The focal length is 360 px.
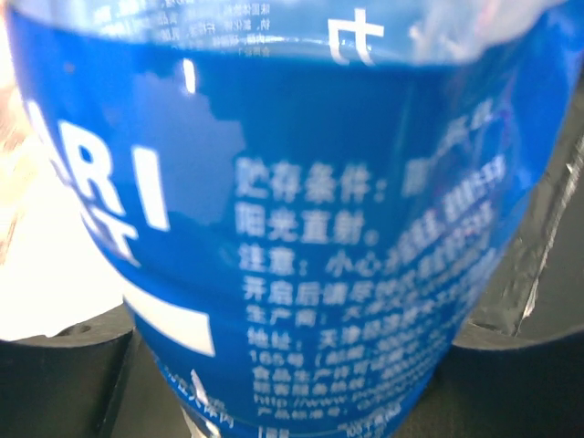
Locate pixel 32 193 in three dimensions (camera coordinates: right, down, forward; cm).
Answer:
(-28.6, -3.2, 40.1)

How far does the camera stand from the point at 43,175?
1.324ft

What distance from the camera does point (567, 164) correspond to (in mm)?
356

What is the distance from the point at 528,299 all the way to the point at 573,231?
8.2 centimetres

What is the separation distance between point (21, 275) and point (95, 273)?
0.280ft

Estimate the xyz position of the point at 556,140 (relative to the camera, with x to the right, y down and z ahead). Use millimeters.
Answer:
(278, -83, 362)

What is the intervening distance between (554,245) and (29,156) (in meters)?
0.569

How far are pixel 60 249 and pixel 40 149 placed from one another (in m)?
0.123

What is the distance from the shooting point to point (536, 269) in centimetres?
34.0

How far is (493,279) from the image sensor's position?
1.125 ft

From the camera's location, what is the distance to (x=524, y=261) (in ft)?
1.124

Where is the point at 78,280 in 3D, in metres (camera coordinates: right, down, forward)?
(-0.219, 0.062, 0.377)

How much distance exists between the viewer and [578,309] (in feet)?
1.082

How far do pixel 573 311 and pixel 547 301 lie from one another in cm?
2.4

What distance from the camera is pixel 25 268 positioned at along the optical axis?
1.263 ft

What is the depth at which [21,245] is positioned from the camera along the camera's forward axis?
0.390 meters

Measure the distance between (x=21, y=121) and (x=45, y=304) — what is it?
0.219 m

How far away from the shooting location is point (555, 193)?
0.352m
